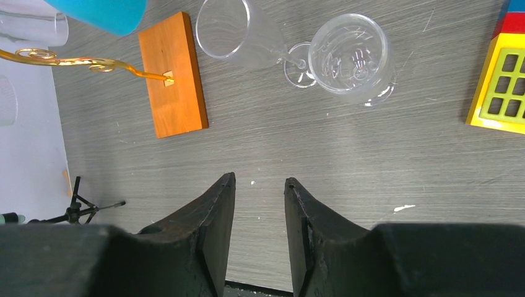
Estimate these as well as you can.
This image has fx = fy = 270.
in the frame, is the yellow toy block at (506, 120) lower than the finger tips no
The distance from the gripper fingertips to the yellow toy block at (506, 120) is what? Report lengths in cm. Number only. 28.7
